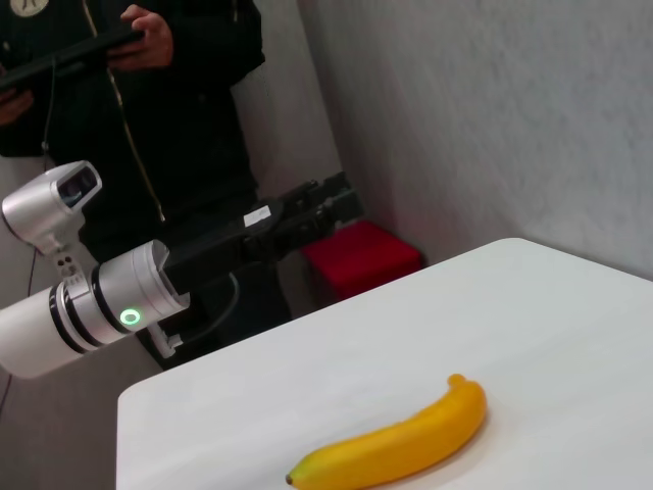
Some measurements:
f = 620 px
Who is nearer to the camera, point (493, 342) or point (177, 16)?
Answer:
point (493, 342)
Let me know whether point (447, 177) is farther from the camera than 170 cm. Return a boolean.
Answer:
false
Check: point (228, 383) nearer than 57 cm to camera? Return a boolean.
Answer:
false
Can you tell if point (558, 130) is closer to the camera than point (145, 35)? Return a boolean.
Answer:
true
Along the viewing direction, how far away is point (265, 336)? (Unit: centimetres)
Answer:
Estimated at 84.0 cm.
